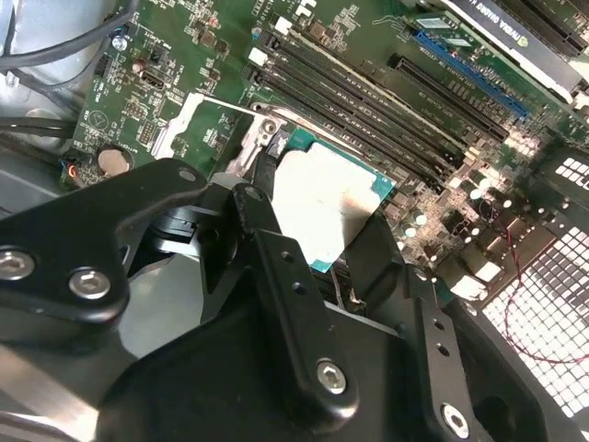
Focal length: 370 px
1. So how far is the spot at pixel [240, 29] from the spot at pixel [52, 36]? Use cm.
11.9
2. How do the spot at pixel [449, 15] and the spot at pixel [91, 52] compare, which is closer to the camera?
spot at pixel [449, 15]
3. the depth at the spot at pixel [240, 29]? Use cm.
21.2
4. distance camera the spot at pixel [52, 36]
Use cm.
22.3
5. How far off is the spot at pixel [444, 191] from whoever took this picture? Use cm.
24.4
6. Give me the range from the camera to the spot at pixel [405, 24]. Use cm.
21.2
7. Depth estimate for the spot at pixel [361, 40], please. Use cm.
21.6
